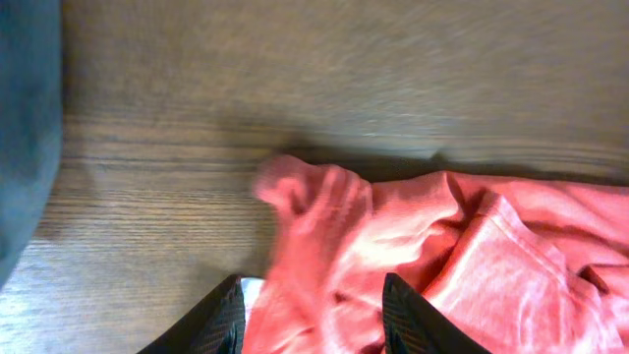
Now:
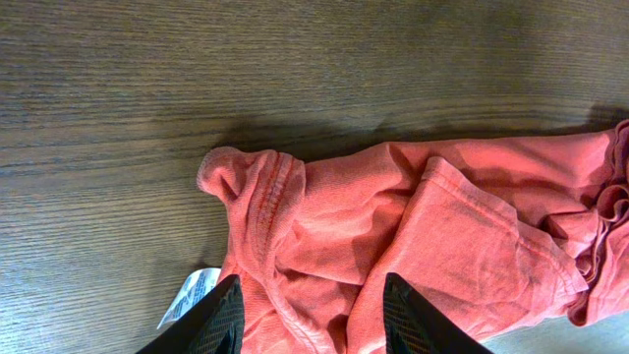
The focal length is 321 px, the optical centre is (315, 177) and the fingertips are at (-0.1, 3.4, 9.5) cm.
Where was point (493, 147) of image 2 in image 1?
[545, 189]
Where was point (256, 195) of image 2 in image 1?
[323, 212]
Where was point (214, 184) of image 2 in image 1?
[278, 195]
